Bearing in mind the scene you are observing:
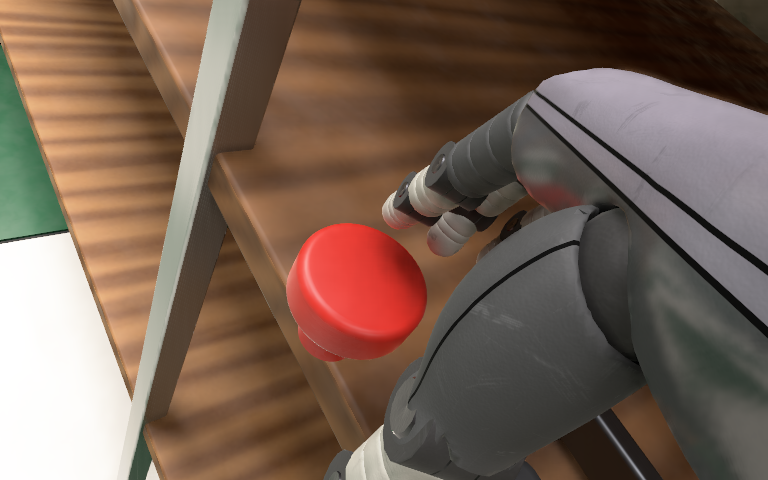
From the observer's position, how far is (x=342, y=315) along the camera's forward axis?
7.32 inches

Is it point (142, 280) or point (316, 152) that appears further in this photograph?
point (142, 280)

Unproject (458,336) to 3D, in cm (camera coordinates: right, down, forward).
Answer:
(1.2, 1.5, 8.7)

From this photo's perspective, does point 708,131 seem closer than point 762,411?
No

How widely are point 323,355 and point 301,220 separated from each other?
0.105m

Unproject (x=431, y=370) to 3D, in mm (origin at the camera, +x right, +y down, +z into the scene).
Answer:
(8, 22, 94)

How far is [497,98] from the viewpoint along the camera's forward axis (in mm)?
491

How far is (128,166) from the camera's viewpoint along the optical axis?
2.647ft

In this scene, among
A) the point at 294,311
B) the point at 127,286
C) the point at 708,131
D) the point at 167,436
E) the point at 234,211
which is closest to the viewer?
the point at 708,131

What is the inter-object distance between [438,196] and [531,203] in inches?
10.26

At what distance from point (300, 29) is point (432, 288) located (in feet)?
0.791

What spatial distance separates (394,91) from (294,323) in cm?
22.5

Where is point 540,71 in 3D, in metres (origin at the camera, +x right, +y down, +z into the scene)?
(0.161, -0.174, 0.566)

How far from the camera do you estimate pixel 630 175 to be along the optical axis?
0.075 metres

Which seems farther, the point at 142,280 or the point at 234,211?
the point at 142,280

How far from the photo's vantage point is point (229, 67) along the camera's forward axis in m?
0.269

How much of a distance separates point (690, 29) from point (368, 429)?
96.4 centimetres

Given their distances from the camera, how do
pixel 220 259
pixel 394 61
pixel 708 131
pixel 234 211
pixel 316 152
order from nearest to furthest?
pixel 708 131
pixel 234 211
pixel 316 152
pixel 394 61
pixel 220 259

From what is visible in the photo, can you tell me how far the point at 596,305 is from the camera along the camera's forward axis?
7.4 centimetres

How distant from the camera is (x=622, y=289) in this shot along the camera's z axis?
71 mm

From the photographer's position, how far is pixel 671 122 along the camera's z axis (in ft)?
0.252

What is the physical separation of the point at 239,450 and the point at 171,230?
1.138 feet

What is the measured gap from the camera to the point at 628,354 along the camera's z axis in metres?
0.075
